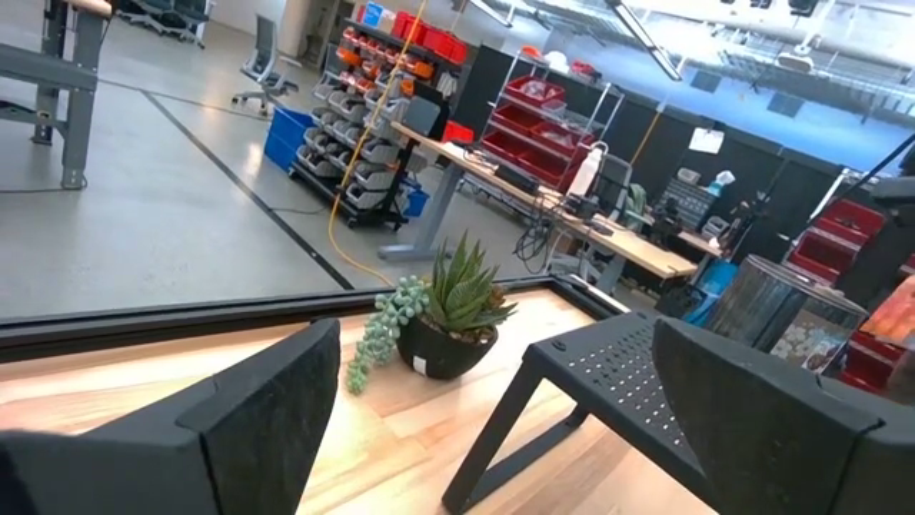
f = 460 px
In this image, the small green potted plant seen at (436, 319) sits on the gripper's left.
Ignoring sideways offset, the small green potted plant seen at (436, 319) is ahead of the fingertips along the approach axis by 0.277 m.
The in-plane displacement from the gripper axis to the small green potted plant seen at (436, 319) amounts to 0.033 m left and 0.135 m down.
